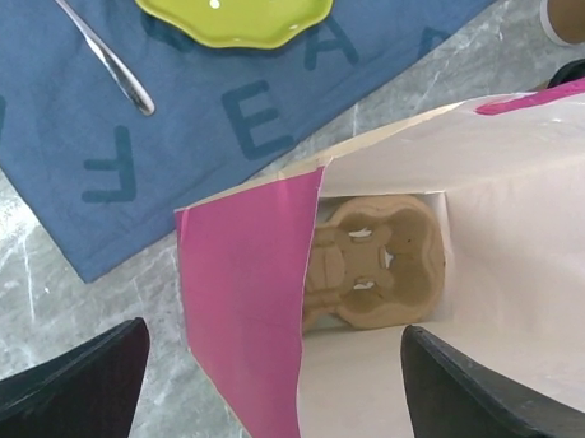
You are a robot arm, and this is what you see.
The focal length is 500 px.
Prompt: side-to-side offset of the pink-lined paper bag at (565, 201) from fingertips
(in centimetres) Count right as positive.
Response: +16.5

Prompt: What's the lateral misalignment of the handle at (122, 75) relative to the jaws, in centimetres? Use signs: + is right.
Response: -12.2

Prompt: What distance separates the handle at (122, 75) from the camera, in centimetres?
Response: 36.3

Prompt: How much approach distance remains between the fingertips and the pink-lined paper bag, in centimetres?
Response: 14.1

